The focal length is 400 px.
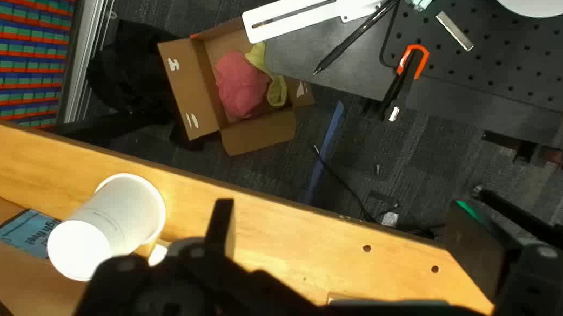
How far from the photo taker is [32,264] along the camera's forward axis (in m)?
0.405

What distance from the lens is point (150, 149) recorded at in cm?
143.7

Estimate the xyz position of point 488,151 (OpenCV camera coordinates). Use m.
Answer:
(0.695, -0.023, 1.359)

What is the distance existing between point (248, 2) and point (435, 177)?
34.22 inches

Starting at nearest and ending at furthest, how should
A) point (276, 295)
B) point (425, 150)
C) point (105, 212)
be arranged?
point (276, 295) → point (105, 212) → point (425, 150)

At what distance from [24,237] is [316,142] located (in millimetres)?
1043

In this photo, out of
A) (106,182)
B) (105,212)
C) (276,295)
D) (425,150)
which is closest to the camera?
(276,295)

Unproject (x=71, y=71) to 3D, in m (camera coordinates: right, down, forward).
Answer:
(-0.699, -0.288, 1.292)

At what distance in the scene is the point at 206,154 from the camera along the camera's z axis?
1.424 m

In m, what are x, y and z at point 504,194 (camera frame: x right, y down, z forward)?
(0.763, 0.125, 1.389)

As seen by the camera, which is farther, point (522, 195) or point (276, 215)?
point (522, 195)

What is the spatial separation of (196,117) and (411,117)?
0.725m

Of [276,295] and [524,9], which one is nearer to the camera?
[276,295]

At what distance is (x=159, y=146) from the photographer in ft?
4.699

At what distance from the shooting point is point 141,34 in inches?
48.86

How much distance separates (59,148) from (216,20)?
0.990 metres

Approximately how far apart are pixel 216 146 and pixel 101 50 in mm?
488

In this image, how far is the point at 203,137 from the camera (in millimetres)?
1391

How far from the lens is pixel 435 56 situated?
500 mm

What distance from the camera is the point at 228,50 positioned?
110.1cm

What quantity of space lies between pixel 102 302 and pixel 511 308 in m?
0.092

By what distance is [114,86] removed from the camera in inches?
49.45

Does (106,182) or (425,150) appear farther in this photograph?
(425,150)
